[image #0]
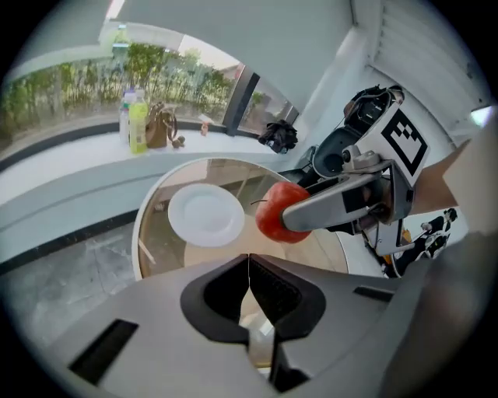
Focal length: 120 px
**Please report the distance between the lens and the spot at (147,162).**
37.3 centimeters

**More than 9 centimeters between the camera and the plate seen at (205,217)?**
Yep

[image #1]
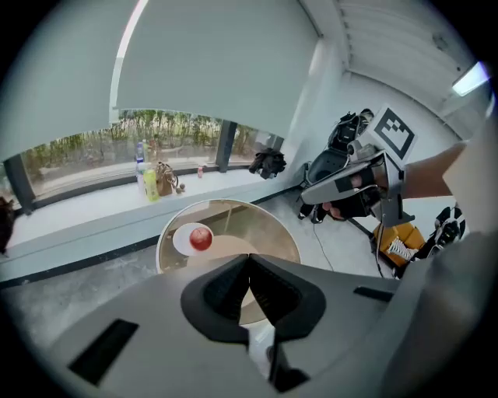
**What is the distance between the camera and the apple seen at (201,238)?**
37.4 centimeters

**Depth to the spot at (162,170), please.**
59.5 centimeters

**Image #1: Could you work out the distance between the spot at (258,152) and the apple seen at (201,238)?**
136.9 centimeters

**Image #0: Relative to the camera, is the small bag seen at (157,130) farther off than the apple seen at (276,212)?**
Yep

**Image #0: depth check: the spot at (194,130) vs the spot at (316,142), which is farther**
The spot at (316,142)

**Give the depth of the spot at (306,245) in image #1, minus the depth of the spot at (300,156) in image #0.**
-58.8 centimeters

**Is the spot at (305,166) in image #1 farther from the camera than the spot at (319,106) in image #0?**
Yep

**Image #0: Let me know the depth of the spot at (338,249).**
34.6 centimeters

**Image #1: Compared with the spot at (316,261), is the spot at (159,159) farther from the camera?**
Nope

